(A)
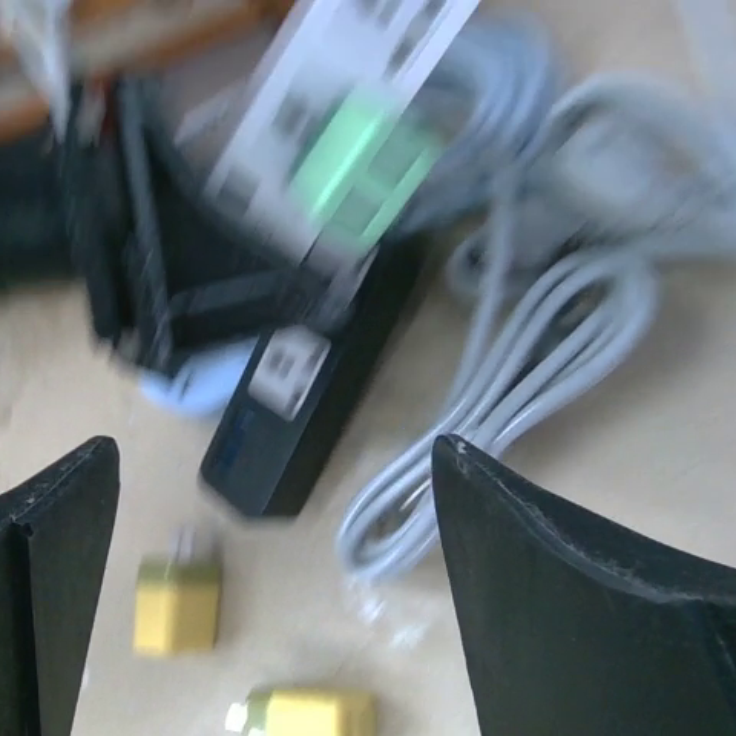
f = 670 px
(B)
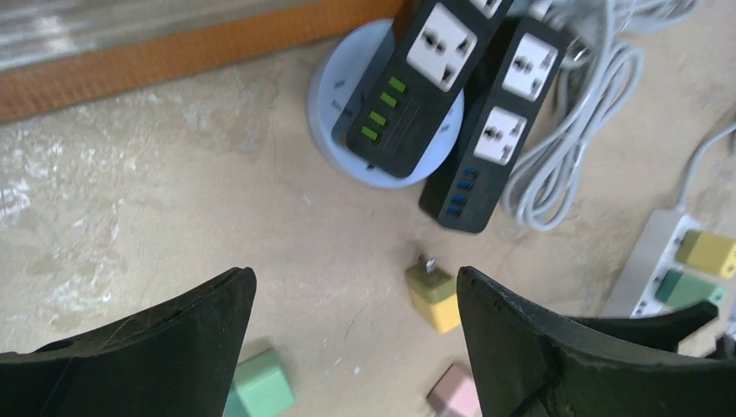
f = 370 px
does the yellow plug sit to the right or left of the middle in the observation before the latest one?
Left.

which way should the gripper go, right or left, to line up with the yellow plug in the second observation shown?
Right.

